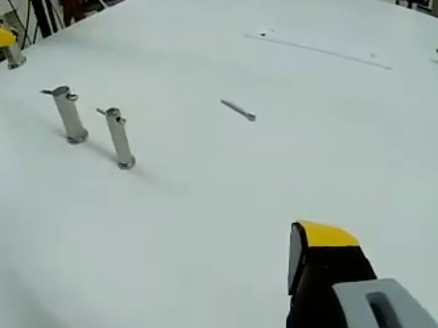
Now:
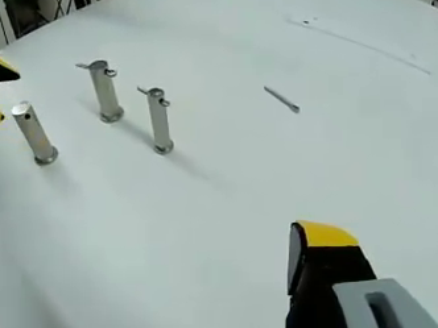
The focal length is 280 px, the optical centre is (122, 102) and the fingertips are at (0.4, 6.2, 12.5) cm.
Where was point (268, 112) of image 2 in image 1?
[226, 123]
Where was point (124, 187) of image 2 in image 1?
[91, 202]
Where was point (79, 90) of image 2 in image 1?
[46, 115]
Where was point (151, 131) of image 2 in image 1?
[113, 148]
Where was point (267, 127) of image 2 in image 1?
[225, 137]
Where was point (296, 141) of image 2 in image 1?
[256, 148]
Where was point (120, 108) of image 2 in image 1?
[84, 130]
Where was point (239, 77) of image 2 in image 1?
[197, 92]
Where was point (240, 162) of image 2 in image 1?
[201, 172]
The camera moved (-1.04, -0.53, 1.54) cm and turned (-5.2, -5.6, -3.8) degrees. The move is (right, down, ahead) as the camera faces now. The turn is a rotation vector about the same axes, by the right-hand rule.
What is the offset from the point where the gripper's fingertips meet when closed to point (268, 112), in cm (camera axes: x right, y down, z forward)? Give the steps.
Match in image 1: (226, 123)
Lens distortion: too large to triangulate
Depth ≈ 26.3 cm
Right of the camera ≈ 15.0 cm
Down from the camera ≈ 1.0 cm
Offset = (right, down, depth) - fingertips = (15.0, 1.0, 26.3) - (0.4, 6.2, 12.5) = (14.6, -5.2, 13.8) cm
Would the fingertips close on that exact spot? no
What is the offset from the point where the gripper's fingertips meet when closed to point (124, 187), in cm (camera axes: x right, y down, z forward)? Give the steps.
Match in image 1: (91, 202)
Lens distortion: too large to triangulate
Depth ≈ 22.9 cm
Right of the camera ≈ 0.1 cm
Down from the camera ≈ 7.2 cm
Offset = (right, down, depth) - fingertips = (0.1, 7.2, 22.9) - (0.4, 6.2, 12.5) = (-0.3, 1.0, 10.4) cm
Would the fingertips close on that exact spot? no
